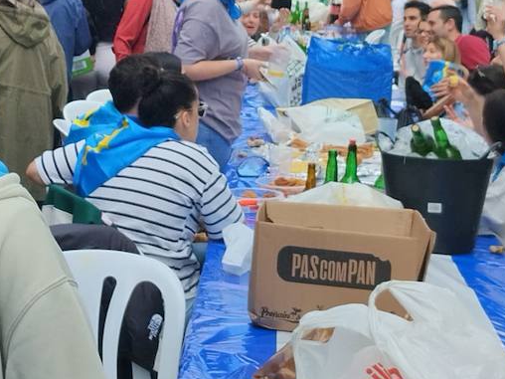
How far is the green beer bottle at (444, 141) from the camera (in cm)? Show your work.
Edges: (432, 119), (457, 160)
Real size ≈ 17.5 cm
Size in pixels = √((457 − 432)² + (160 − 119)²) = 48 px
Focal length ≈ 1460 px
Distance from the camera = focal length × real size ÷ size in pixels = 1460 × 17.5 ÷ 48 = 532.3 cm
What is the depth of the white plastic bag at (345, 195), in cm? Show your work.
Edges: (288, 197), (402, 205)
Real size ≈ 38.1 cm
Size in pixels = √((402 − 288)² + (205 − 197)²) = 114 px
Distance from the camera = focal length × real size ÷ size in pixels = 1460 × 38.1 ÷ 114 = 487.9 cm
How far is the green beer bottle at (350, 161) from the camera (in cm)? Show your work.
Edges: (351, 139), (351, 183)
Real size ≈ 16.9 cm
Size in pixels = 183 − 139 = 44 px
Distance from the camera = focal length × real size ÷ size in pixels = 1460 × 16.9 ÷ 44 = 560.8 cm
